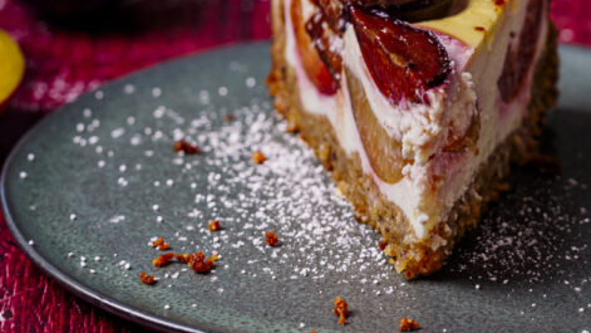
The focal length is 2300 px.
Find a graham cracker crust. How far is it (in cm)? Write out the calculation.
Location: (365, 186)
Opposite edges: (287, 130), (527, 161)
Apparent size = sqrt((527 - 287)^2 + (161 - 130)^2) = 242 px
Actual size: about 6.3 cm
Depth = focal length * actual size / apparent size = 2300 * 6.3 / 242 = 59.9 cm
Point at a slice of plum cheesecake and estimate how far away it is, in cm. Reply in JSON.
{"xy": [415, 69], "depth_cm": 57.4}
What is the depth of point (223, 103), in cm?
65.2
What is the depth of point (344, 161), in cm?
61.1
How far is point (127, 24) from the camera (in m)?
0.746
